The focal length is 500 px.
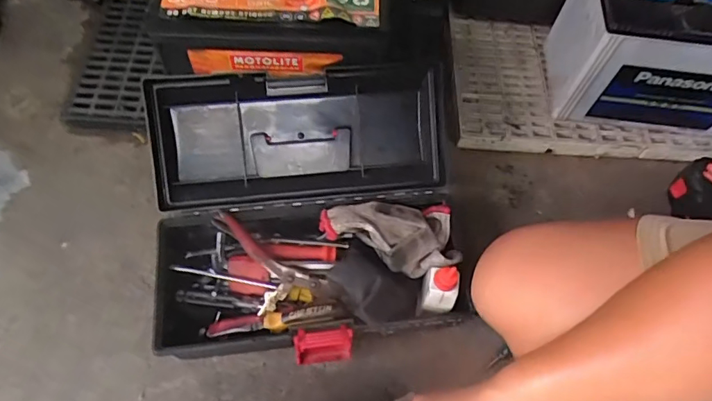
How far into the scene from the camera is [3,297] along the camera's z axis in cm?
65.9

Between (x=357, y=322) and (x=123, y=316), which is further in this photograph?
(x=123, y=316)

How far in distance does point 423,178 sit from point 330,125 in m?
0.150

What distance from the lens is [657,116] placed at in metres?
0.768

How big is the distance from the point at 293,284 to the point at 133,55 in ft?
1.707

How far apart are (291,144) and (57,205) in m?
0.363

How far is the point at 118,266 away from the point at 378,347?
37.5cm

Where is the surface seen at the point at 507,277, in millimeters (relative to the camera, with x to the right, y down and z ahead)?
(143, 73, 469)

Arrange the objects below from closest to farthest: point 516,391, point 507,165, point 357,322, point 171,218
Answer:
point 516,391 → point 357,322 → point 171,218 → point 507,165

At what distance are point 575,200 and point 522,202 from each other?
0.092 metres

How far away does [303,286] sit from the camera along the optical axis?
0.622 m

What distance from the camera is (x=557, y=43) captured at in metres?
0.792

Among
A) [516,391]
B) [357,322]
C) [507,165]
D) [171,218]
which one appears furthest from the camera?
[507,165]

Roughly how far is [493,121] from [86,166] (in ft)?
2.096

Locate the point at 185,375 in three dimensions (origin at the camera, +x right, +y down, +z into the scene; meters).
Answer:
(-0.214, 0.221, 0.628)

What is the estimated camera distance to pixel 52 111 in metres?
0.821

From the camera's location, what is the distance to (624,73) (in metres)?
0.694

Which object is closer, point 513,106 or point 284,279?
point 284,279

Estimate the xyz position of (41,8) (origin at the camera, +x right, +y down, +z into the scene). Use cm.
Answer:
(-58.9, -35.9, 93.3)

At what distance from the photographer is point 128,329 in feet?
2.147

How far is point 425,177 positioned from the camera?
0.697m

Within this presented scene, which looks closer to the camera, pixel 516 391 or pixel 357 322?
pixel 516 391

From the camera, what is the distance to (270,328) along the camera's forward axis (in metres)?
0.575
